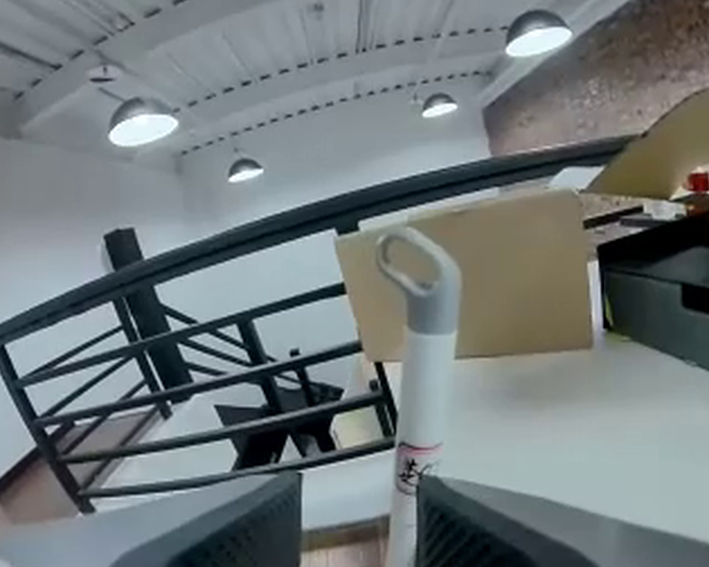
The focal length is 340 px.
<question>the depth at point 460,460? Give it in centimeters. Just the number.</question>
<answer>19.0</answer>
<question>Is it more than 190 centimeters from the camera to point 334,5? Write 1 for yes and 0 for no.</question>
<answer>1</answer>
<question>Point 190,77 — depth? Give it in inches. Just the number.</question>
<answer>131.8</answer>
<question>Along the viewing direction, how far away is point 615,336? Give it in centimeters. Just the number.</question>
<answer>25.2</answer>
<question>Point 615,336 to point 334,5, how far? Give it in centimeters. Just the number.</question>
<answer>379.1</answer>
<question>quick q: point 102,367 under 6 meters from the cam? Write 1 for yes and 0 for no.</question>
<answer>1</answer>
